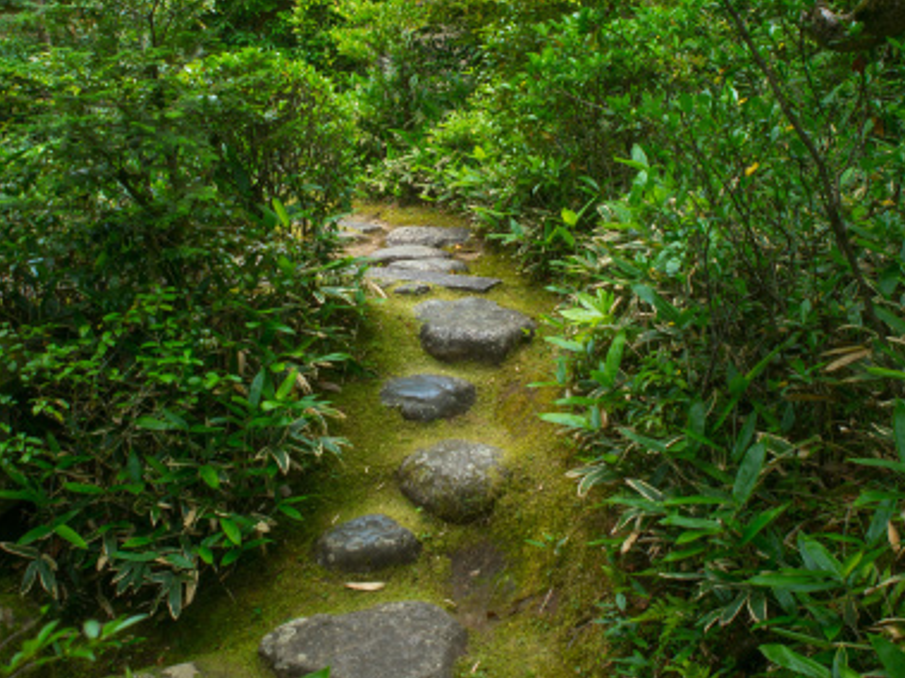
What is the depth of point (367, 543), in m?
3.170
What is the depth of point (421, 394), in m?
3.895
